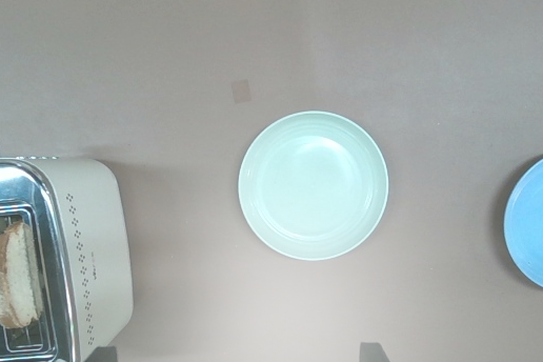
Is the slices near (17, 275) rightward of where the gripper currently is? No.
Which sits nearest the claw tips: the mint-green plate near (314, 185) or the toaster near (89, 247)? toaster
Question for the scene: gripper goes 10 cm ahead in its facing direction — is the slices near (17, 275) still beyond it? Yes.
